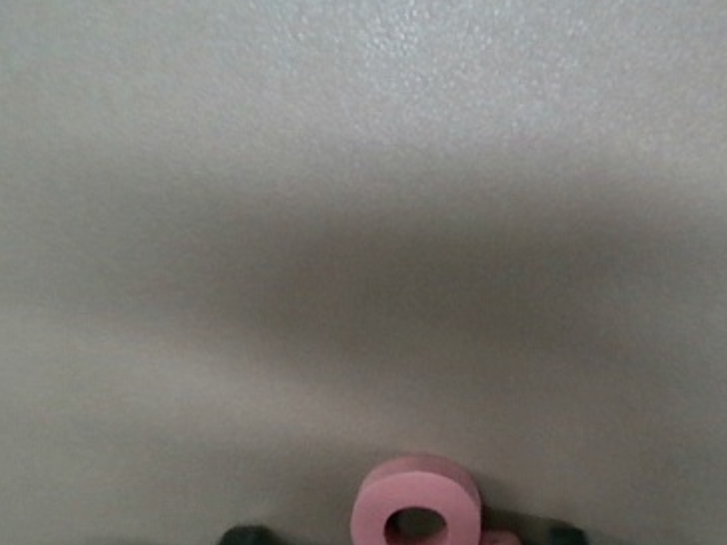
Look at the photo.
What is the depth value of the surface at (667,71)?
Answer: 0.130 m
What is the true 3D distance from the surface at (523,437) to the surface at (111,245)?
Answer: 0.084 m
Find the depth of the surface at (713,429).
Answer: 0.141 m
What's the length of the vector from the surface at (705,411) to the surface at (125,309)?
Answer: 0.111 m
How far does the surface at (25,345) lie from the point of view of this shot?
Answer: 0.153 m
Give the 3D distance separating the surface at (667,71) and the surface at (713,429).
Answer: 0.067 m
